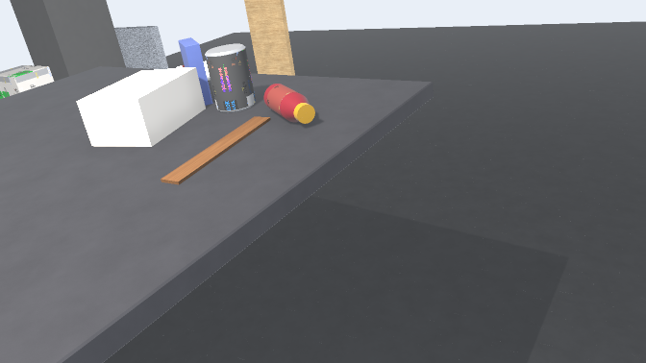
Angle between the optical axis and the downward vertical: 62°
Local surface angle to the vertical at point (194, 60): 1°
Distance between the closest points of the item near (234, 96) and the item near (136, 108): 2.6 cm
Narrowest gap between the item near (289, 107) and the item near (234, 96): 5.0 cm
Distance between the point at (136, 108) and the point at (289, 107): 23.9 cm
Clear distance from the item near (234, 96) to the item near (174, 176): 6.0 cm
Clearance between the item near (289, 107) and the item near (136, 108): 14.0 cm
